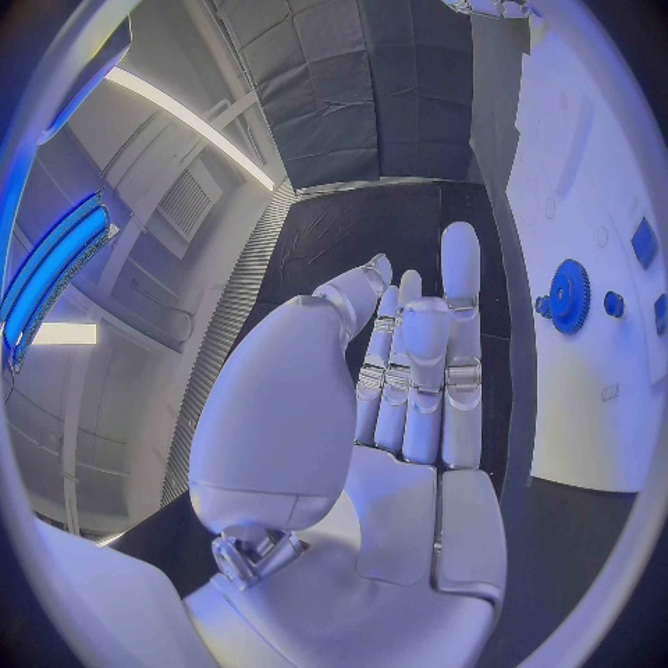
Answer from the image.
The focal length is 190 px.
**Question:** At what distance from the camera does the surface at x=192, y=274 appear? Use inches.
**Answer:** 55.5

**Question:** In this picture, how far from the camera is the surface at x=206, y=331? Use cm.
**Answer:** 131.4

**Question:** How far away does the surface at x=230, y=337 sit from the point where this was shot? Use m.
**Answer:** 1.150

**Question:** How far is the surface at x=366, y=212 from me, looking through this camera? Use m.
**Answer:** 1.040

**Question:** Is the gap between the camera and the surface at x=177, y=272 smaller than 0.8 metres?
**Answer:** no

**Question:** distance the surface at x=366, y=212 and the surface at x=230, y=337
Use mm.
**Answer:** 1086

